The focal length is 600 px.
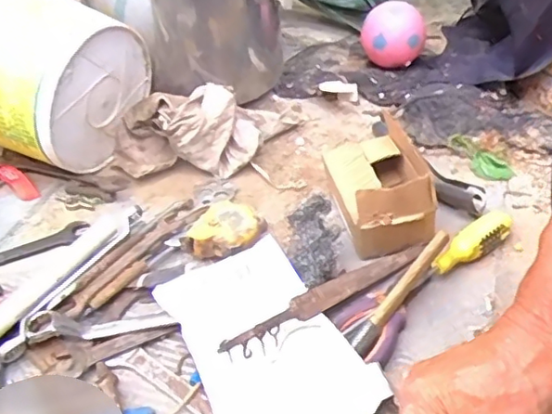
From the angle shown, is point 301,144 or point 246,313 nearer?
point 246,313

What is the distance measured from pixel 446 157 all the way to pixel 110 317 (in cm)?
43.1

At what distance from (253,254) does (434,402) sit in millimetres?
256

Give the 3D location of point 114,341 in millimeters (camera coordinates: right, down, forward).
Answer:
(-136, 113, 507)

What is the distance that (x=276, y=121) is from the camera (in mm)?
747

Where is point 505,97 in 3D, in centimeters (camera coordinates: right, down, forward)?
(29.8, -14.2, 77.3)

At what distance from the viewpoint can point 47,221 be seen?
2.076 ft

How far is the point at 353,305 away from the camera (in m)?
0.526

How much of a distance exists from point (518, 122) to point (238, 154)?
0.355 meters

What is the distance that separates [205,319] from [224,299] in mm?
26

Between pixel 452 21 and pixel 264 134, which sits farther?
pixel 452 21

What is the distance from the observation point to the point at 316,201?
54.4 centimetres

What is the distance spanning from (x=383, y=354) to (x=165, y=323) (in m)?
0.188

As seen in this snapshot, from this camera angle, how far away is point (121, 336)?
1.675ft

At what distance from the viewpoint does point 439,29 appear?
0.993m

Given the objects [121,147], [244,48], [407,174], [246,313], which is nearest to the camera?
[246,313]

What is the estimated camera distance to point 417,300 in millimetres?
551

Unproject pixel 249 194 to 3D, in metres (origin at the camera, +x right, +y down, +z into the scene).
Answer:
(-0.030, -0.014, 0.665)

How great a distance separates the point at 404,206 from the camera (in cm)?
55.7

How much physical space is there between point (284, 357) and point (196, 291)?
9.2 centimetres

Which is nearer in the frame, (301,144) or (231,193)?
(231,193)

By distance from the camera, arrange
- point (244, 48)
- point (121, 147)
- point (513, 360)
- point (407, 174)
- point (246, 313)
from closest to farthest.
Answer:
point (513, 360), point (246, 313), point (407, 174), point (121, 147), point (244, 48)

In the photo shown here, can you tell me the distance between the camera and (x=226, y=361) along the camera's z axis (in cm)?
46.4
